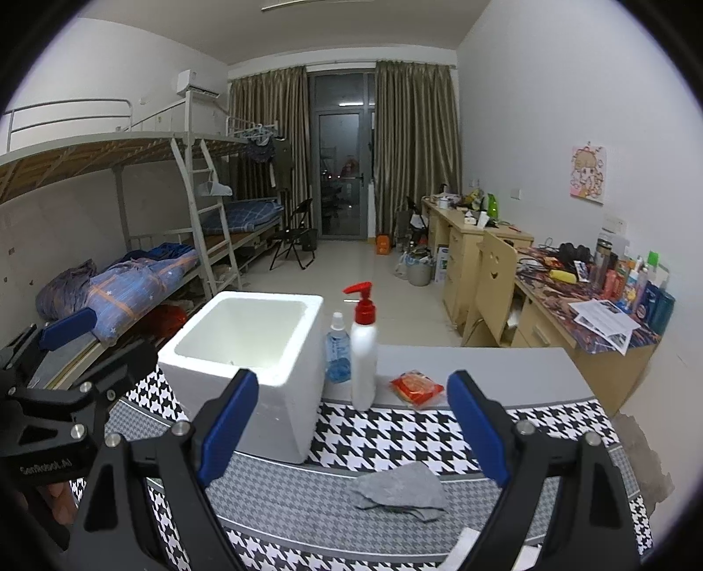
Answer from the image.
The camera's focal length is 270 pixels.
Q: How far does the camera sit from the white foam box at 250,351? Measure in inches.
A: 16.7 in
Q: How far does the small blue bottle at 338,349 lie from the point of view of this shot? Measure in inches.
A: 16.7 in
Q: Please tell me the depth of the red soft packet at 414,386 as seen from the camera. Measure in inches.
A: 16.1 in
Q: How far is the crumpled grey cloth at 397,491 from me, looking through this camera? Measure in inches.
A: 9.7 in
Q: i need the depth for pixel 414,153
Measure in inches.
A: 127.7 in
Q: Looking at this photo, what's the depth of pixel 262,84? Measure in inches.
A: 113.4 in
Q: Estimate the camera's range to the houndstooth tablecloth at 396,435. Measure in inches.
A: 13.7 in
